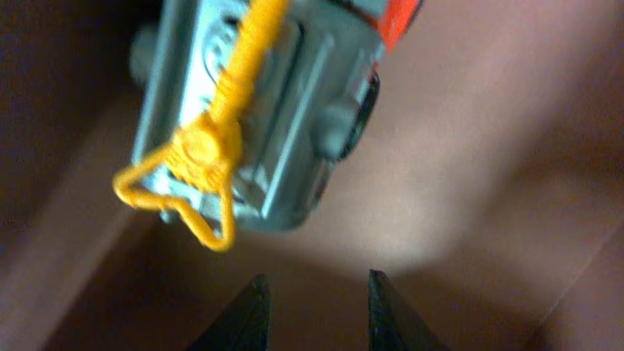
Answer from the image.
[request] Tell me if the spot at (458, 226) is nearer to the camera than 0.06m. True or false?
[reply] false
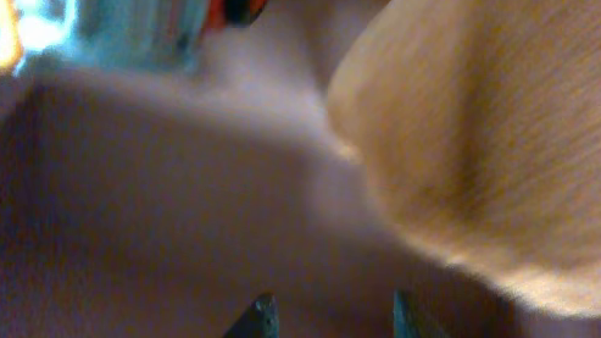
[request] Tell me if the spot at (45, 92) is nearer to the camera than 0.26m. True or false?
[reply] true
